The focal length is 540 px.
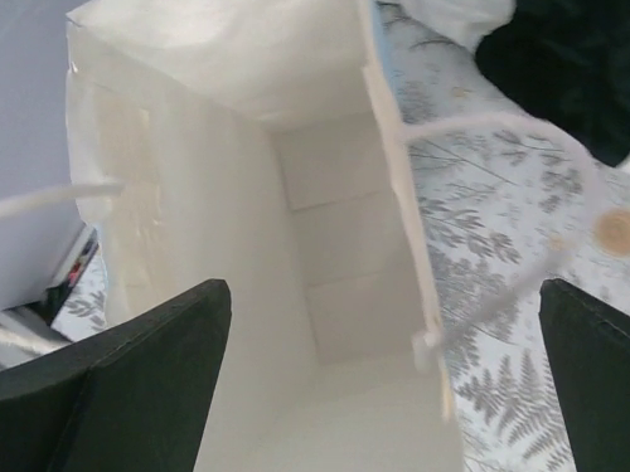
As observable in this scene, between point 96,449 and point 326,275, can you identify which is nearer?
point 96,449

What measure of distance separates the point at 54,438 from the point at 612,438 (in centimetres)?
9.2

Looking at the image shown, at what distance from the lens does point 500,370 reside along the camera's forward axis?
44.4cm

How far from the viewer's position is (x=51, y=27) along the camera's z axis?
0.381 meters

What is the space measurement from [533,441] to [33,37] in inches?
18.82

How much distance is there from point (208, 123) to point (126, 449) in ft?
0.891

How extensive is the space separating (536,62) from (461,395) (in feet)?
0.908

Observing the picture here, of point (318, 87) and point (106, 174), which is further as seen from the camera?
point (318, 87)

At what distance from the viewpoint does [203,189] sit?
0.323 m

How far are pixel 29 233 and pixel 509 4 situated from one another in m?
0.427

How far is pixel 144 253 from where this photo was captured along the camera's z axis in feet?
0.841

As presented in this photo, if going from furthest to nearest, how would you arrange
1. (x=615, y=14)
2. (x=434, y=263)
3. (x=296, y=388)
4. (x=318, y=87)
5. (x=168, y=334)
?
(x=434, y=263)
(x=296, y=388)
(x=318, y=87)
(x=615, y=14)
(x=168, y=334)

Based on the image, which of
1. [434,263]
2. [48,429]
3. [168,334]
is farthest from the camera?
[434,263]

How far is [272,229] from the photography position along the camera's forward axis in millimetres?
429

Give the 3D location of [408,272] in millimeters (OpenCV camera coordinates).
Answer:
(81, 31, 459)

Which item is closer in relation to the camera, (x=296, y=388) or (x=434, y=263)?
(x=296, y=388)

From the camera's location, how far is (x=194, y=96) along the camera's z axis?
0.329 metres

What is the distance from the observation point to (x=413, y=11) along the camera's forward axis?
40.7 centimetres

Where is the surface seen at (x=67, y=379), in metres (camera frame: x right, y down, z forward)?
(-0.035, 0.020, 0.083)

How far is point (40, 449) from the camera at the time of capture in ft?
0.246

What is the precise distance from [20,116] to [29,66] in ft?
0.129

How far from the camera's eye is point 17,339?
0.519 metres

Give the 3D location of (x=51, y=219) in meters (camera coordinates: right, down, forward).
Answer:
(-0.226, -0.015, 0.508)
